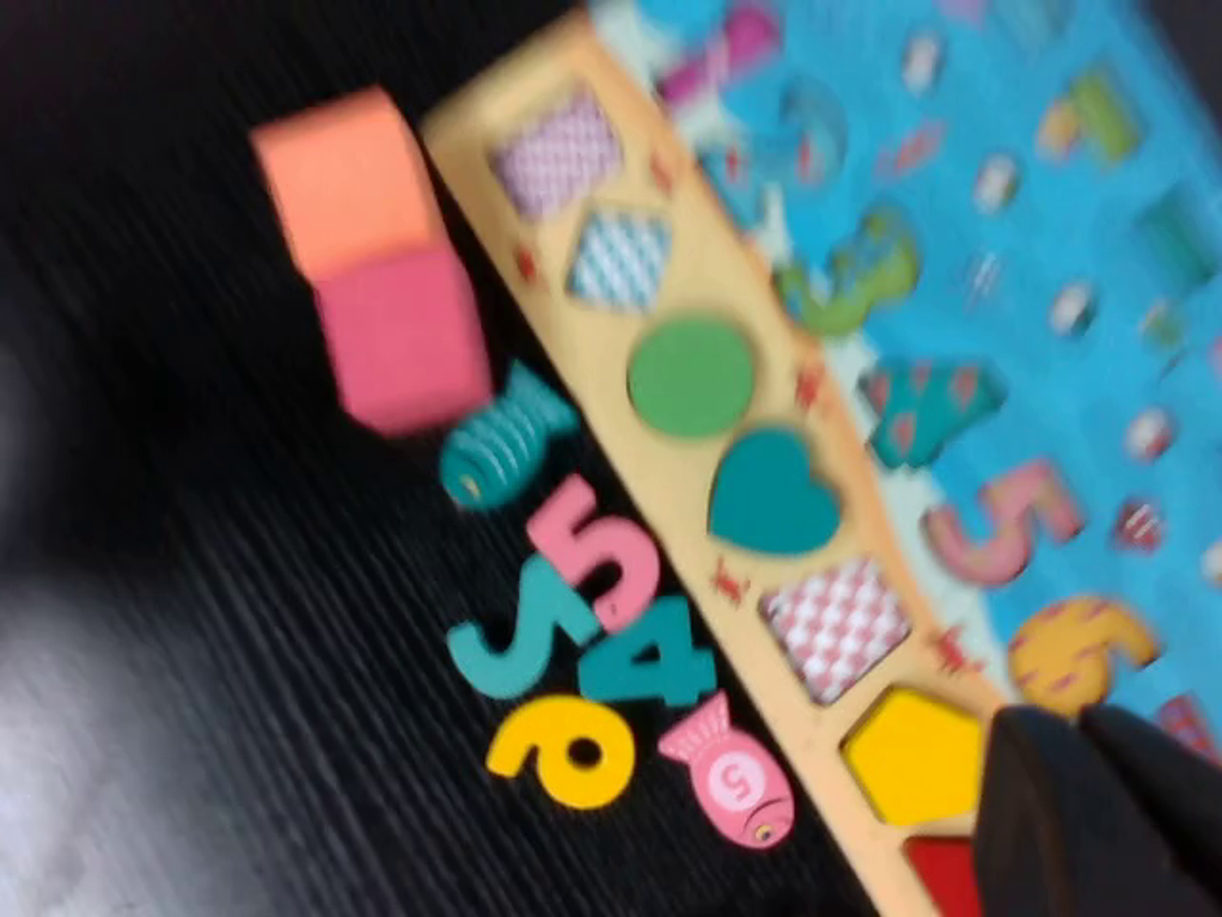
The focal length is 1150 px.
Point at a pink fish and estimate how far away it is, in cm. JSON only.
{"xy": [739, 784], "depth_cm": 32.3}
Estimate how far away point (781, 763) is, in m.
0.329
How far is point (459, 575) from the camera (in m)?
0.336
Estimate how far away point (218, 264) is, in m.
0.347
